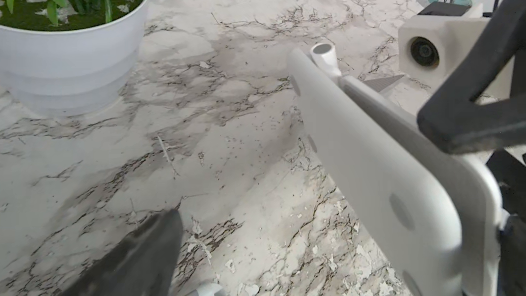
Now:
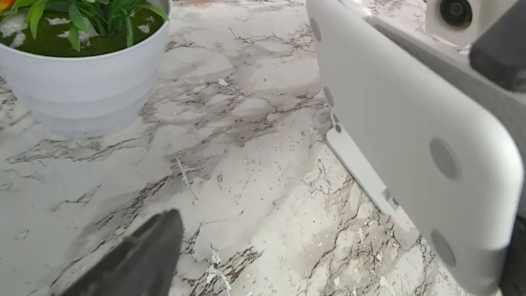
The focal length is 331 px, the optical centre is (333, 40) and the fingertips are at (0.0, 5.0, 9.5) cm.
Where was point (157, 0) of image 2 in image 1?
out of view
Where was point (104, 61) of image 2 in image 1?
[82, 36]
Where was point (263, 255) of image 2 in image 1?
[244, 226]
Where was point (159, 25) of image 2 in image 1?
[138, 3]
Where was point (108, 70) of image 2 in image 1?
[87, 46]
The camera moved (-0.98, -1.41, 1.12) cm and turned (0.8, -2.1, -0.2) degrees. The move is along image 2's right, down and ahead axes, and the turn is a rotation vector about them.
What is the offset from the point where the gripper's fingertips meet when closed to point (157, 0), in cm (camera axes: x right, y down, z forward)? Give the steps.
In image 1: out of view, so can't triangulate
Depth by eye ≈ 28.8 cm
Right of the camera ≈ -15.4 cm
Down from the camera ≈ -3.2 cm
From the fingertips = (right, down, depth) − fingertips = (-15.4, -3.2, 28.8) − (0.0, 5.0, 9.5) = (-15.4, -8.2, 19.3) cm
Is that point where the fingertips would close? no
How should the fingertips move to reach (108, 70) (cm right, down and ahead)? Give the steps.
In image 1: (87, 46)
Lens distortion: small, but non-square pixels can throw off triangulation
Depth by eye ≈ 24.8 cm
Right of the camera ≈ -16.9 cm
Down from the camera ≈ 2.1 cm
From the fingertips = (right, down, depth) − fingertips = (-16.9, 2.1, 24.8) − (0.0, 5.0, 9.5) = (-16.9, -2.9, 15.3) cm
Is that point where the fingertips would close? no
